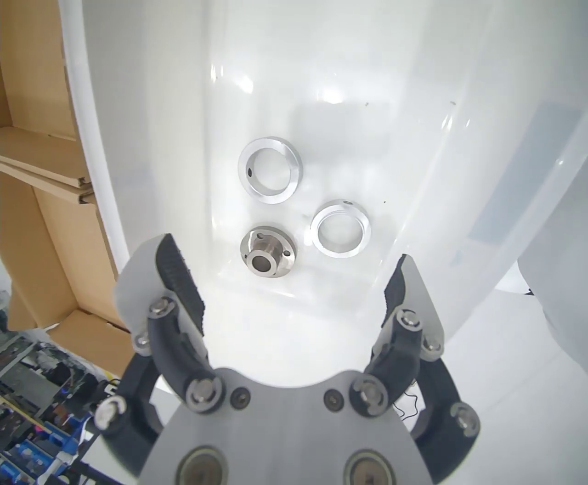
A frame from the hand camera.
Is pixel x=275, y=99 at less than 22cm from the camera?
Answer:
Yes
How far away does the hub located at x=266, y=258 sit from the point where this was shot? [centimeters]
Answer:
20
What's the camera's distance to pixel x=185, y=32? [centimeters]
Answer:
15
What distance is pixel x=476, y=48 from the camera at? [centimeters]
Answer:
12
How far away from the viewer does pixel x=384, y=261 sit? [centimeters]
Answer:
20
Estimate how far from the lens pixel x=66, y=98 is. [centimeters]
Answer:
19
